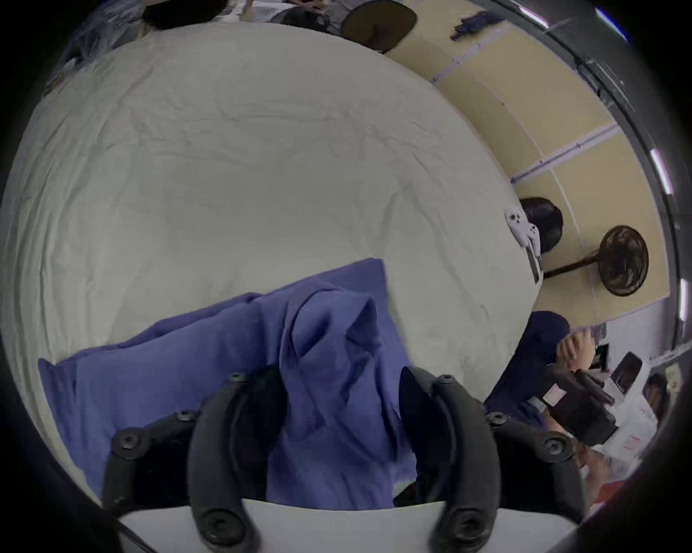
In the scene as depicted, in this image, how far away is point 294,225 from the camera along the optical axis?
0.155 meters

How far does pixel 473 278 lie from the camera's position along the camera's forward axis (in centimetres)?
25.9

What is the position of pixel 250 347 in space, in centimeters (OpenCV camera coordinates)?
(-5.3, 3.8, 10.1)

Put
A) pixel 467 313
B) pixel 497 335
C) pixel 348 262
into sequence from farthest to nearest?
1. pixel 497 335
2. pixel 467 313
3. pixel 348 262

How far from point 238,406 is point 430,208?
280 mm

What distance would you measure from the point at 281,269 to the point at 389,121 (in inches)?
12.35

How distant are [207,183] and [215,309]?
10.0cm

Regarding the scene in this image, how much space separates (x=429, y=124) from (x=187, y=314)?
551 millimetres

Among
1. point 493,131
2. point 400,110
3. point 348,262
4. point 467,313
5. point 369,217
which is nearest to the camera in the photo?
point 348,262

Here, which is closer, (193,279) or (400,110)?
(193,279)

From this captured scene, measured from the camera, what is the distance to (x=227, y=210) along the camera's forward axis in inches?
5.20

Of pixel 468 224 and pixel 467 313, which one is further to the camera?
pixel 468 224

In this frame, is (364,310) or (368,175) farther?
(368,175)

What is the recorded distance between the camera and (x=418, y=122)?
334 mm

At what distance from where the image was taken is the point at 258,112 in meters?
0.164

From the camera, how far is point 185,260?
0.111 m

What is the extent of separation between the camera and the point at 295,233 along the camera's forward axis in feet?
0.504

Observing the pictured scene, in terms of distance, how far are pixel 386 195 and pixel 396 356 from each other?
166mm

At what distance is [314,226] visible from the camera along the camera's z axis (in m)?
0.163

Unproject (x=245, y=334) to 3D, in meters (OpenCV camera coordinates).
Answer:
(-0.056, 0.032, 0.103)

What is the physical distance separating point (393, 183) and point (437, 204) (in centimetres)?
8.1

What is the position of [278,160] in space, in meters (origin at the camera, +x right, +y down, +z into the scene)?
(-0.062, -0.107, 0.162)

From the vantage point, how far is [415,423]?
77mm
